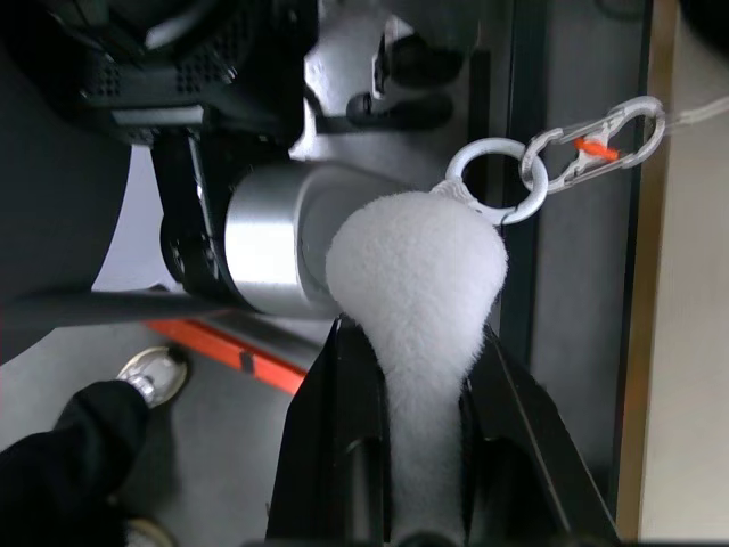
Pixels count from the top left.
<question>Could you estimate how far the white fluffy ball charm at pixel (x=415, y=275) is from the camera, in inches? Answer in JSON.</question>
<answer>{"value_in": 2.8}</answer>
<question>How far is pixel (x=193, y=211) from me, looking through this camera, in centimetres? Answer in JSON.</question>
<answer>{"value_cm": 24.7}</answer>
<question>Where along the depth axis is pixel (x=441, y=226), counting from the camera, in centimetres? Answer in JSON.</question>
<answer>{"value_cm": 7.5}</answer>
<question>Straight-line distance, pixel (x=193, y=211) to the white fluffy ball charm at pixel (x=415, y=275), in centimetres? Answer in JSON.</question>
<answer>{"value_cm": 20.5}</answer>
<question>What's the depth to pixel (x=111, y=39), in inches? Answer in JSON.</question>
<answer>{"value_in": 7.3}</answer>
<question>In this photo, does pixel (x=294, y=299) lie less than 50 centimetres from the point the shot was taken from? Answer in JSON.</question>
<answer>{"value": true}</answer>
